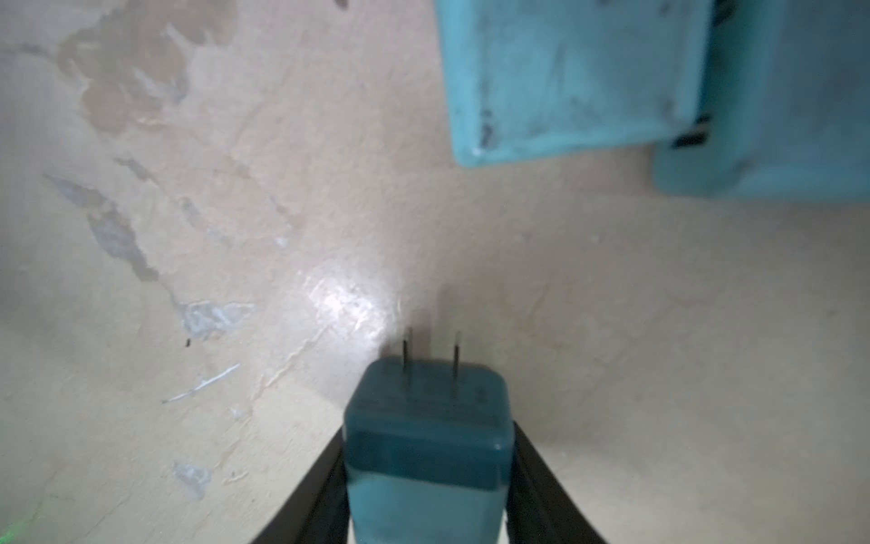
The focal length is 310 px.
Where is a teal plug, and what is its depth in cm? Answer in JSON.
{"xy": [426, 439], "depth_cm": 7.1}
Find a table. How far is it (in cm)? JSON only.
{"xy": [189, 235], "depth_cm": 9.7}
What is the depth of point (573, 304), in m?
0.09
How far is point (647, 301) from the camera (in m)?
0.08
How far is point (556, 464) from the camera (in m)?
0.10
